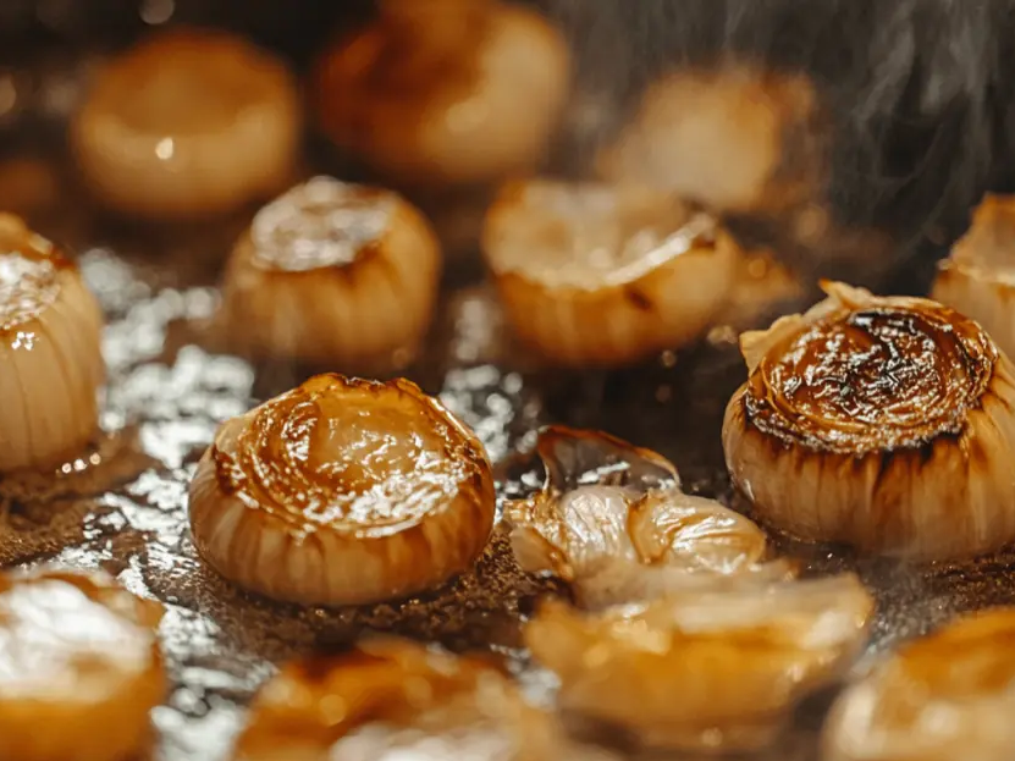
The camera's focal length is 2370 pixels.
[request] What's the camera depth reading for the out-of-focus garlic clove at (704, 659) in mm? Tell me briefly.
[reply] 250 millimetres.
[request] how long the out-of-focus garlic clove at (704, 659) in real life
[mm] Tell me briefly.
[reply] I'd say 35 millimetres.
